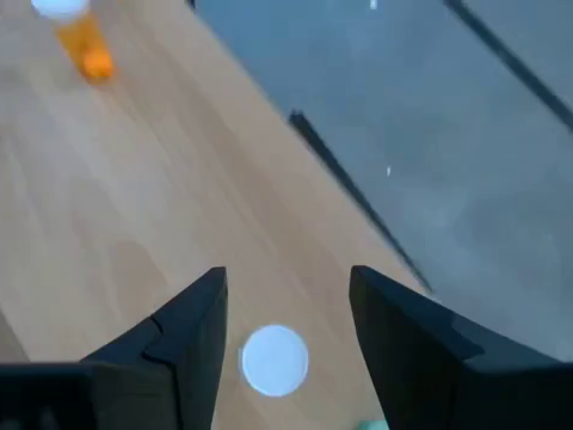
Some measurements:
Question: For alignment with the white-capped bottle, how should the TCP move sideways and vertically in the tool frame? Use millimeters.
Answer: Left 4 mm / down 48 mm

